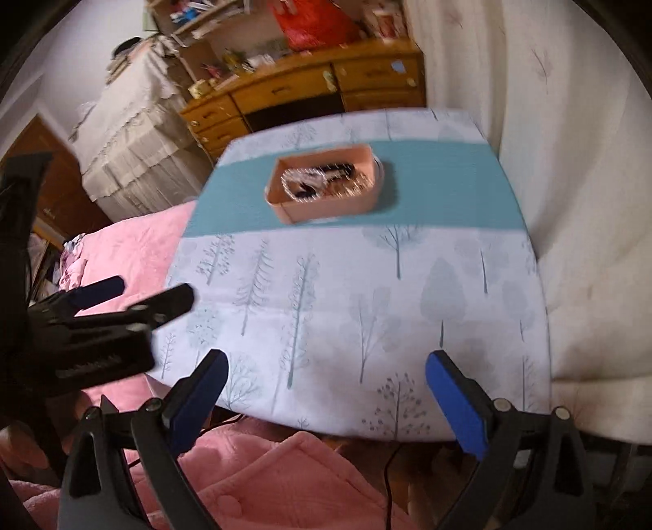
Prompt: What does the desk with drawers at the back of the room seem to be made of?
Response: It seems to be made of wood.

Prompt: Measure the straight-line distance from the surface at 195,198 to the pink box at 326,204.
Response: 1459 mm

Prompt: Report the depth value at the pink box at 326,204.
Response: 363 mm

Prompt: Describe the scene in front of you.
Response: You are in what looks like a bedroom, facing a table with a tree-patterned cover and an open container of jewellery on it. Pink bedding is to the left and below, and pale curtains hang on the right. Behind the table are a desk with drawers, some shelves and a red bag.

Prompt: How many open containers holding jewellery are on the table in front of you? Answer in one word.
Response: One

